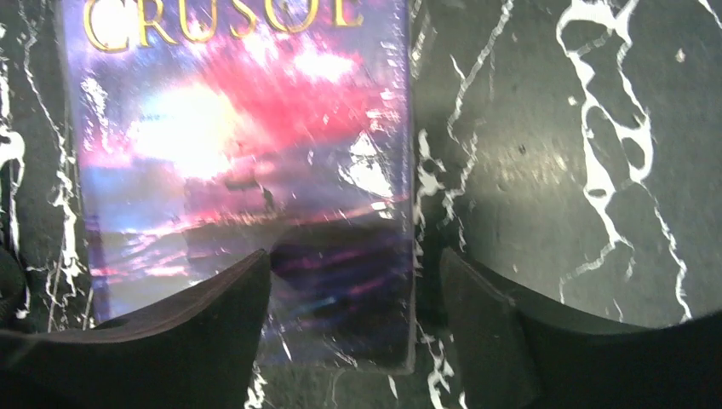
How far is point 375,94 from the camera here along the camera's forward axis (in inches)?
5.76

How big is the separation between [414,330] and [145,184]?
0.447 feet

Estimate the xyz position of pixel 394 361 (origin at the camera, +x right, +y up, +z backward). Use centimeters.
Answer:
(1.5, -7.0, -16.9)

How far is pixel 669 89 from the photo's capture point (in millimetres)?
139

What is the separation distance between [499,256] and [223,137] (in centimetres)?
12.7

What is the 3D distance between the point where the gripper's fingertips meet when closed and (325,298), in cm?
2.8

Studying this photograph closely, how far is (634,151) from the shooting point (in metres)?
0.143

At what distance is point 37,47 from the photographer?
18.5 cm

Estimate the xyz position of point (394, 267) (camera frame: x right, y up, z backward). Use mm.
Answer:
(14, -26, -162)

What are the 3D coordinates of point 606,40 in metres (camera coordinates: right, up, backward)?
(0.094, 0.065, -0.140)

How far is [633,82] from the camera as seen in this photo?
14.0 cm

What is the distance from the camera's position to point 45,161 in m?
0.192

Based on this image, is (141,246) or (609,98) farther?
(141,246)

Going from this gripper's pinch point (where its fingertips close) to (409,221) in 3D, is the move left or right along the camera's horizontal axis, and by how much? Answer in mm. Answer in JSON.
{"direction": "right", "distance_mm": 28}

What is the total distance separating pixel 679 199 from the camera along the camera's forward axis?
0.142 m

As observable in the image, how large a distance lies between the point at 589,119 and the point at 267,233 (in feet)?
0.454

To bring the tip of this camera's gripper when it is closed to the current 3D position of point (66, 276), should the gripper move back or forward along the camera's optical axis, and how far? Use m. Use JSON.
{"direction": "forward", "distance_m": 0.048}

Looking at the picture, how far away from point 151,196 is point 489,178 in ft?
0.479

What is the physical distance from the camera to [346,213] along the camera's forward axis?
0.156 metres

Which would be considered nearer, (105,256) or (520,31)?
(520,31)

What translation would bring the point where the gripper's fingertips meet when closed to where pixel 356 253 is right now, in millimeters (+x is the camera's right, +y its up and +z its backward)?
(5, -2, -10)

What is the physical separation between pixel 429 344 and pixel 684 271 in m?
0.106

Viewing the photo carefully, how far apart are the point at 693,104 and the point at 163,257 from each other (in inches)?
8.78

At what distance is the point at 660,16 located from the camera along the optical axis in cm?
13.7
